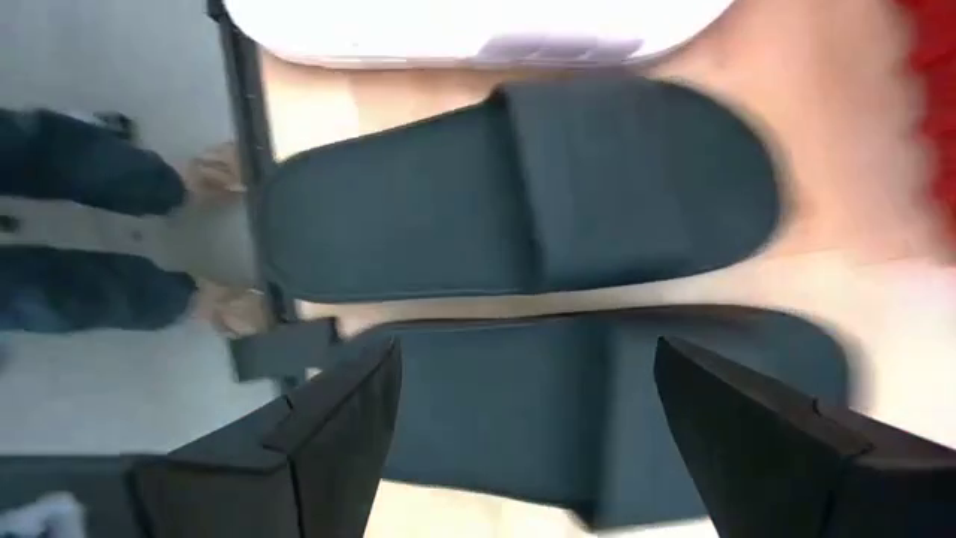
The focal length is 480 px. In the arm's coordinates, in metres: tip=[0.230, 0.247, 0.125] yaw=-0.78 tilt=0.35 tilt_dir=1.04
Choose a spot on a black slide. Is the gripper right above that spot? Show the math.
Black slide: at (586, 184)
Where the gripper would land: (524, 304)
Offset right in the picture: about 0.025 m
Offset up in the picture: about 0.053 m
Picture right, in the arm's axes = (cos(yaw), sin(yaw)) = (cos(-0.78), sin(-0.78)) = (0.711, -0.703)
Picture up, in the arm's axes = (-sin(yaw), cos(yaw)) = (0.703, 0.711)
Move = offset right * picture right + offset up * picture up = 0.025 * (0.711, -0.703) + 0.053 * (0.703, 0.711) = (0.055, 0.020) m
Goal = tip + move = (0.230, 0.247) + (0.055, 0.020) = (0.285, 0.267) m
Length of the move = sqrt(0.055^2 + 0.020^2) = 0.059 m
Lined up (within 0.02 m)? 0.059 >= 0.02, so no
